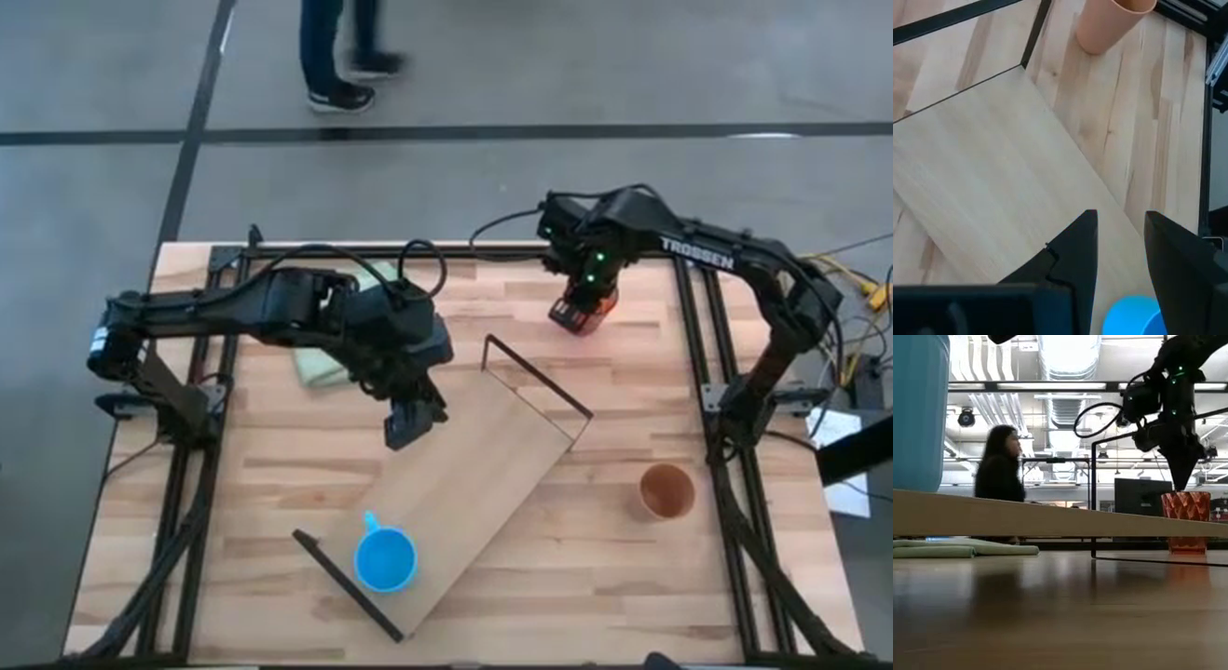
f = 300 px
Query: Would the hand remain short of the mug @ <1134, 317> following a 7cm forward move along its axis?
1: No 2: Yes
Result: 2
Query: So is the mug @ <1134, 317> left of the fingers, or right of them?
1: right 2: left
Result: 1
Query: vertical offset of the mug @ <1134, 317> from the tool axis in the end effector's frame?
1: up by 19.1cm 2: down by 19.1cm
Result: 2
